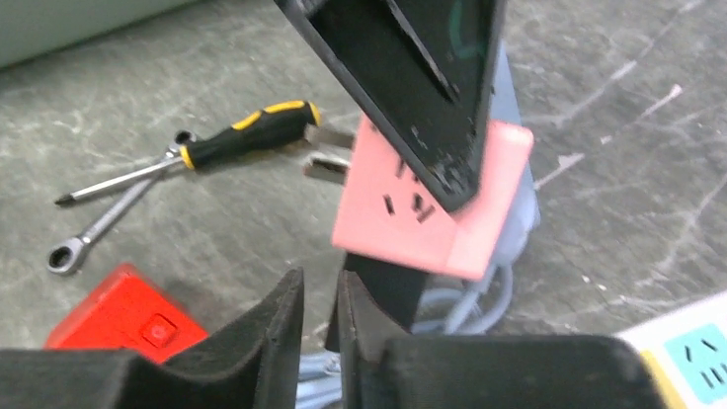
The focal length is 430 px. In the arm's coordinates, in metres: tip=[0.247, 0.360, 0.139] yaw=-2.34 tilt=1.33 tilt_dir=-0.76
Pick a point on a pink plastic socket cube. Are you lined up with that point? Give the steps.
Pink plastic socket cube: pixel (394, 226)
Going straight down, the gripper lands at: (341, 350)
Error right in the image ≈ 0.026 m
Error up in the image ≈ 0.019 m
Image right, in the arm's axes = (cos(yaw), sin(yaw)) = (cos(-2.34), sin(-2.34)) = (-0.696, -0.718)
Image up, in the arm's axes = (-sin(yaw), cos(yaw)) = (0.718, -0.696)
Move = error right × image right + error up × image up = 0.026 × (-0.696, -0.718) + 0.019 × (0.718, -0.696) = (-0.004, -0.032) m
Target = tip + move = (0.247, 0.360) + (-0.004, -0.032) = (0.243, 0.328) m
Distance to move = √((-0.004)² + (-0.032)²) = 0.032 m
Lined up (within 0.02 m)? 0.032 ≥ 0.02, so no
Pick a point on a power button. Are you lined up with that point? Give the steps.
Power button: pixel (158, 330)
Going straight down, the gripper lands at: (341, 350)
Error right in the image ≈ -0.086 m
Error up in the image ≈ -0.002 m
Image right, in the arm's axes = (cos(yaw), sin(yaw)) = (cos(-2.34), sin(-2.34)) = (-0.696, -0.718)
Image up, in the arm's axes = (-sin(yaw), cos(yaw)) = (0.718, -0.696)
Move = error right × image right + error up × image up = -0.086 × (-0.696, -0.718) + (-0.002) × (0.718, -0.696) = (0.058, 0.063) m
Target = tip + move = (0.247, 0.360) + (0.058, 0.063) = (0.305, 0.423) m
Distance to move = √(0.058² + 0.063²) = 0.086 m
Lined up (within 0.02 m)? 0.086 ≥ 0.02, so no
